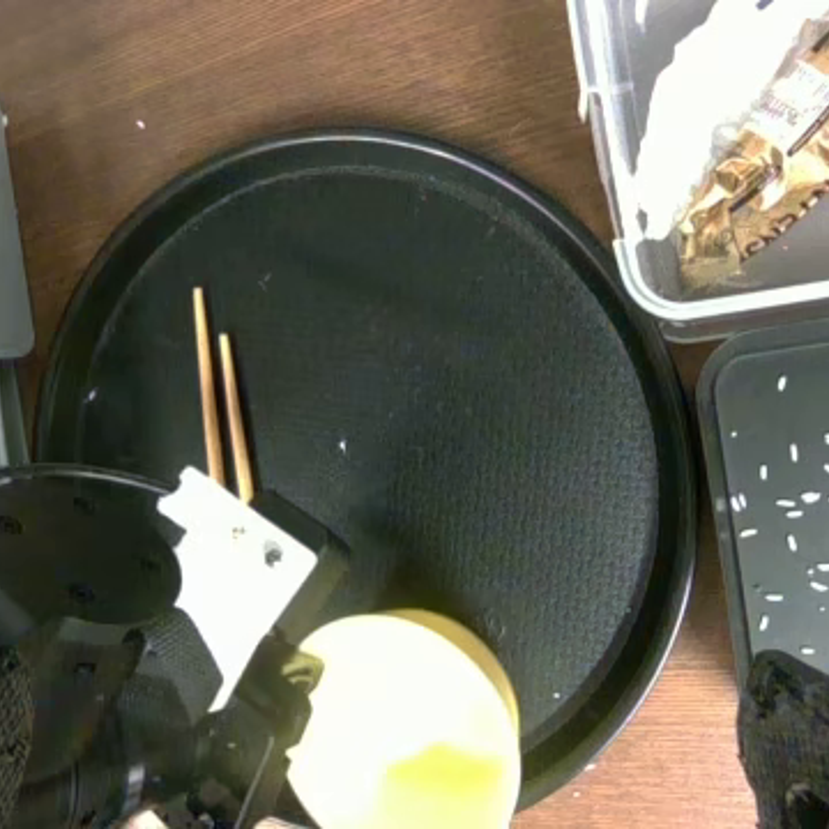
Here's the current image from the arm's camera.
How far must the fingertips go to be at the yellow bowl at 404,758 (millimetres)? Digits only.
308
